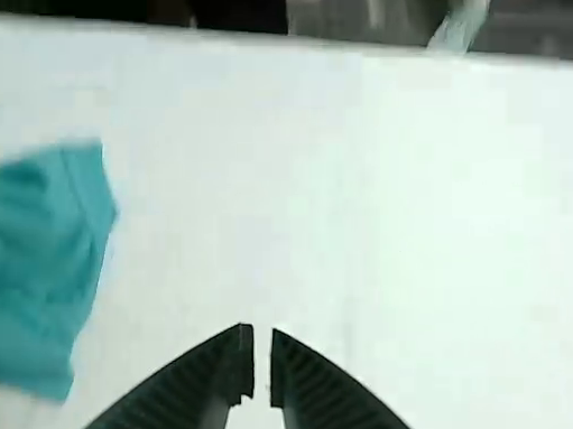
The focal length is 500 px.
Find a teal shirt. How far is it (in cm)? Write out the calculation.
Location: (11, 235)
Opposite edges: (14, 162), (14, 385)
Span in pixels = 385 - 162 = 223 px
Real span ≈ 15.4 cm
Depth = focal length * real span / span in pixels = 500 * 15.4 / 223 = 34.5 cm
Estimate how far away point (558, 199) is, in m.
0.397
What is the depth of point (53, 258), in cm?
34.1
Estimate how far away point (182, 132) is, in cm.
38.6
